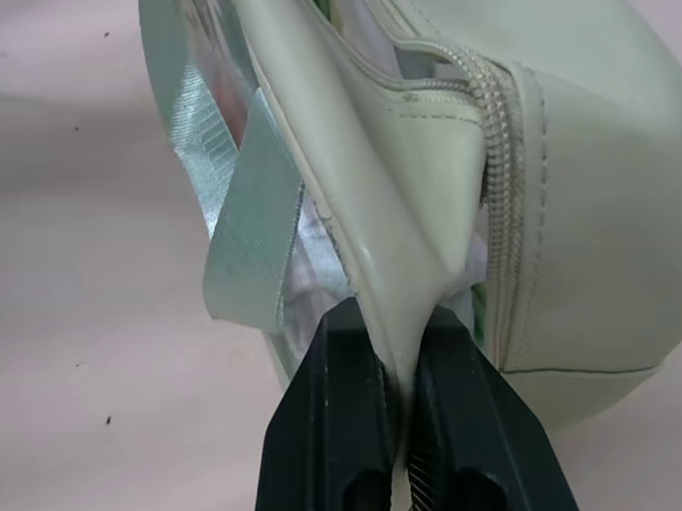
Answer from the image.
(1) i need the depth for pixel (x=390, y=395)
(in centimetres)
Solution: Approx. 7.0 centimetres
(2) i need the depth for pixel (x=357, y=161)
(in centimetres)
Solution: Approx. 7.6 centimetres
(3) i need the depth for pixel (x=637, y=242)
(in centimetres)
Solution: Approx. 9.4 centimetres
(4) i need the depth for pixel (x=594, y=230)
(in centimetres)
Solution: Approx. 9.0 centimetres
(5) i need the depth for pixel (x=581, y=201)
(in centimetres)
Solution: Approx. 8.6 centimetres
